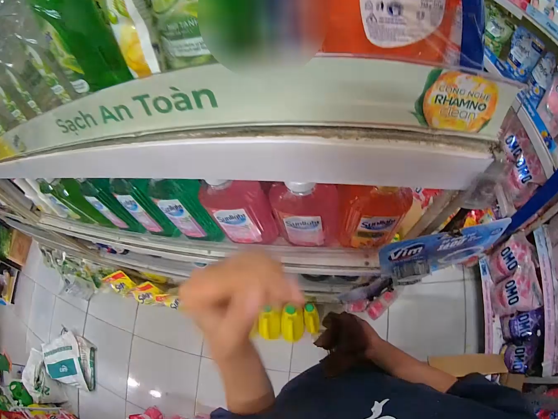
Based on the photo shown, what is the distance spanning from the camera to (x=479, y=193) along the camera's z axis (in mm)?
166

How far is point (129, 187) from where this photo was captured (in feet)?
1.32

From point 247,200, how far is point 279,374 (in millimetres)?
1200

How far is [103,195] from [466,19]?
1.944 feet

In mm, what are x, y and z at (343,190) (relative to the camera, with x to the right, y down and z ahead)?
(92, -26, 358)

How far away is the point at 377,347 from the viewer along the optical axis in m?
0.41

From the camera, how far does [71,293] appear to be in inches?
49.10

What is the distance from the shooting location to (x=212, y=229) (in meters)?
0.51

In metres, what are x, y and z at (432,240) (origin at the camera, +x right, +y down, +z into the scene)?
(0.171, 0.037, 0.250)

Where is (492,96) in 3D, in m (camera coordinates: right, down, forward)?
(0.144, -0.073, 0.115)

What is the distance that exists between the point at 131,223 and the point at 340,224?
1.527 ft

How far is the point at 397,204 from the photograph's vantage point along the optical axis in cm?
31.9

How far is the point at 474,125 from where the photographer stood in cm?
14.0

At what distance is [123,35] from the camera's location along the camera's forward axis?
0.425 feet

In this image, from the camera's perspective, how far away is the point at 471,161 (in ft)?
0.50
